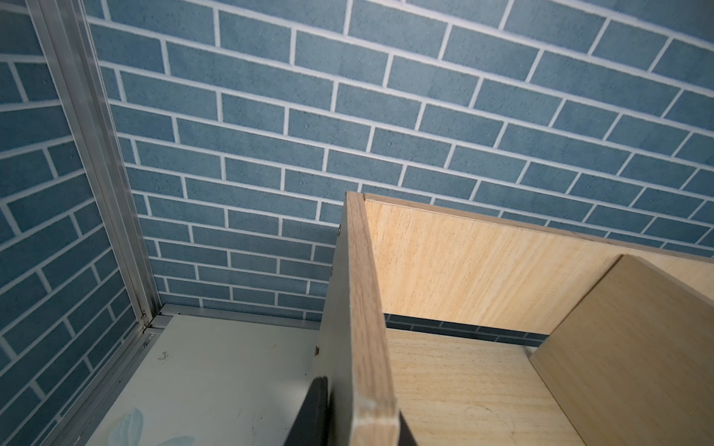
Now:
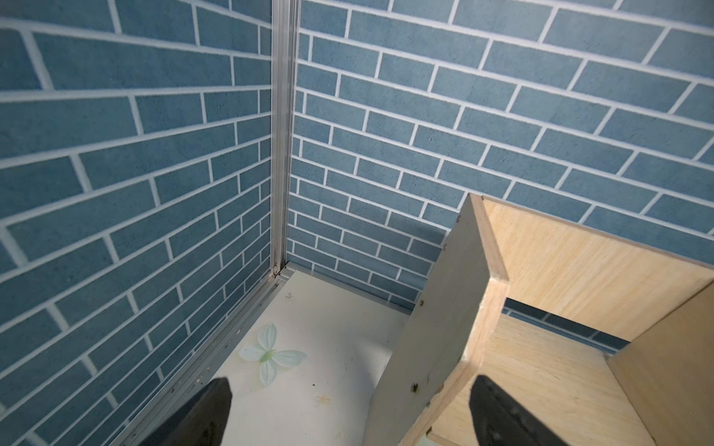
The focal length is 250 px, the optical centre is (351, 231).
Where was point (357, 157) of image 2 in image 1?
[221, 157]
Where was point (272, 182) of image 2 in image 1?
[99, 205]
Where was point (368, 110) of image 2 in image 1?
[219, 93]
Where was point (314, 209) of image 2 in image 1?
[181, 231]
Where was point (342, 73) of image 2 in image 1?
[166, 39]
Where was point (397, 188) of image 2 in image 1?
[283, 190]
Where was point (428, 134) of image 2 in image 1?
[303, 119]
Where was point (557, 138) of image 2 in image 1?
[437, 113]
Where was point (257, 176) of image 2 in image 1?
[61, 202]
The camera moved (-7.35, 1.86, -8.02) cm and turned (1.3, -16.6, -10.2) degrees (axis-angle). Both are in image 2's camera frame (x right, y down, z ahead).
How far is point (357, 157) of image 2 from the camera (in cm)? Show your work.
In image 1: (221, 157)
Lens distortion: small
Without the rotation = (221, 157) rotated by (-1.3, 16.6, 10.2) degrees = (316, 156)
Disparity in x = 316 - 357 = -41 px
Pixels from centre = 316 - 351 = -35 px
Depth = (focal length * move right - pixels from centre * move ahead) / disparity = (250 * (-7.35) - (-35) * (-8.02)) / (-41) = (-1837.5 - 280.7) / (-41) = -2118.2 / (-41) = 51.7 cm
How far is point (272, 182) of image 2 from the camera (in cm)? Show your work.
In image 1: (99, 205)
Lens distortion: small
Without the rotation = (99, 205) rotated by (-1.3, 16.6, 10.2) degrees = (221, 185)
Disparity in x = 221 - 272 = -51 px
Pixels from centre = 221 - 351 = -130 px
Depth = (focal length * move right - pixels from centre * move ahead) / disparity = (250 * (-7.35) - (-130) * (-8.02)) / (-51) = (-1837.5 - 1042.6) / (-51) = -2880.1 / (-51) = 56.5 cm
